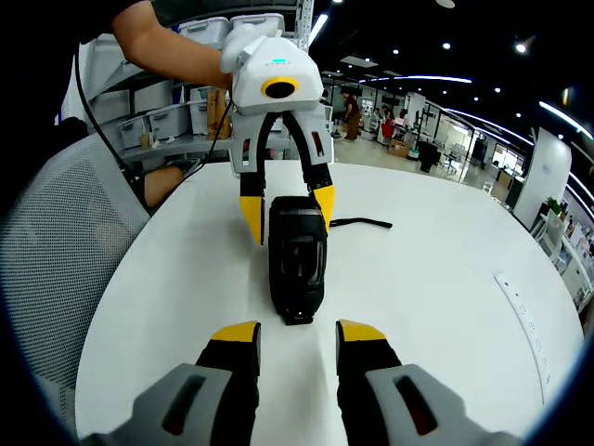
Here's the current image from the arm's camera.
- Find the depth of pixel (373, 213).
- Roughly 12.3 in.
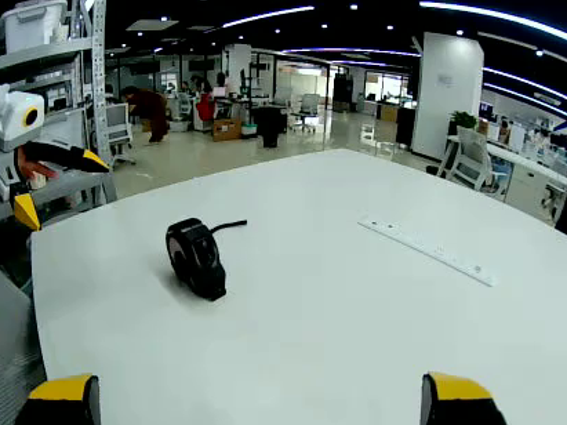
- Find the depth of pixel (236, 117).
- Roughly 196.3 in.
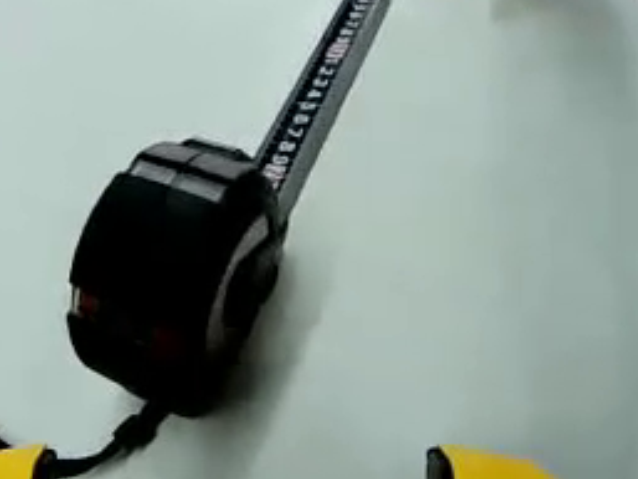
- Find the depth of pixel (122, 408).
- Roughly 7.2 in.
